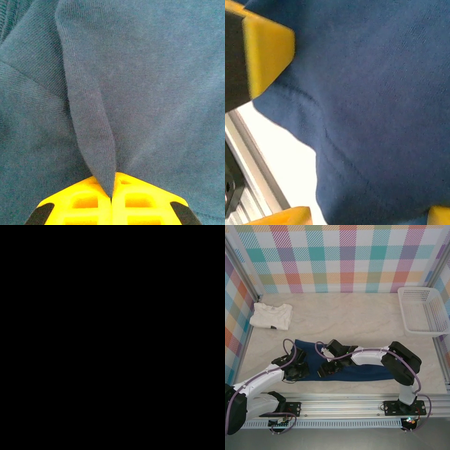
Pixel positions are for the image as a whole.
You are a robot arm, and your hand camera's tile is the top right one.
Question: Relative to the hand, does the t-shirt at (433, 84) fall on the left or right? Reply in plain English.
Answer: Going by the photo, right.

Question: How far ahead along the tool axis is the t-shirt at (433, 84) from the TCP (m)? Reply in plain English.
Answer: 0.024 metres ahead.

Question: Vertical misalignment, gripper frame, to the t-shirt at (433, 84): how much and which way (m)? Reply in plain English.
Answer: 0.044 metres up.

